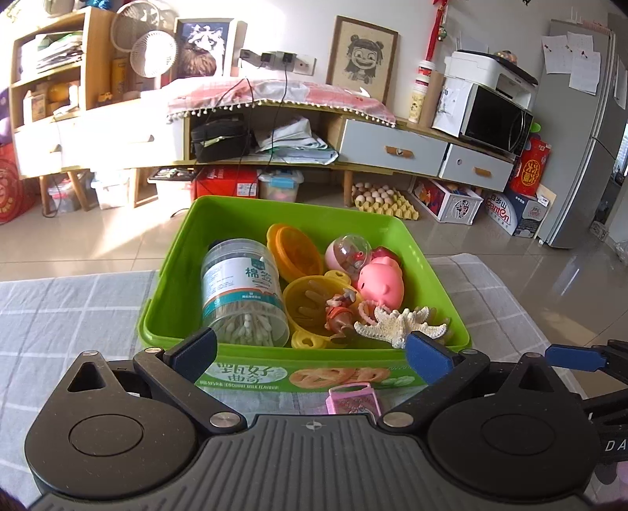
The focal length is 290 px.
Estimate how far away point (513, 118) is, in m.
1.01
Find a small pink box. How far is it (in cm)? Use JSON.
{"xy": [353, 398], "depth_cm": 20.8}
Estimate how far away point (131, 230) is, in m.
0.89
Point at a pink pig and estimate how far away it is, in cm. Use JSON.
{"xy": [380, 284], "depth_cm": 27.2}
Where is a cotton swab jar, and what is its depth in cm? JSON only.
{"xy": [241, 291], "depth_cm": 20.6}
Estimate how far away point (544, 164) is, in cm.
126.3
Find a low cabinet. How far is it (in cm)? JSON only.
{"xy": [392, 145], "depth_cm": 104.0}
